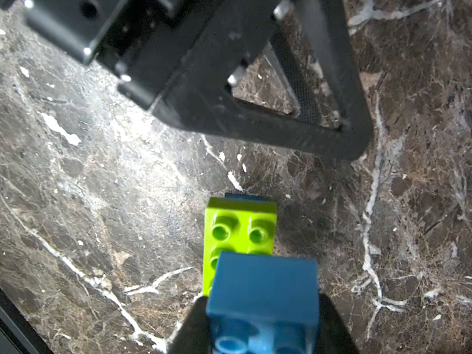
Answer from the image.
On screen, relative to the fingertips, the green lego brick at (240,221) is higher.
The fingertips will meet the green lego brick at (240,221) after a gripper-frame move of 8 mm left, 5 mm up and 36 mm forward.
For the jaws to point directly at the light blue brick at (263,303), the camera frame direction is up.
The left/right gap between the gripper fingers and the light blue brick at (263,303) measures 1 mm right.
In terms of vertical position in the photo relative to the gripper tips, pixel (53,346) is further down.
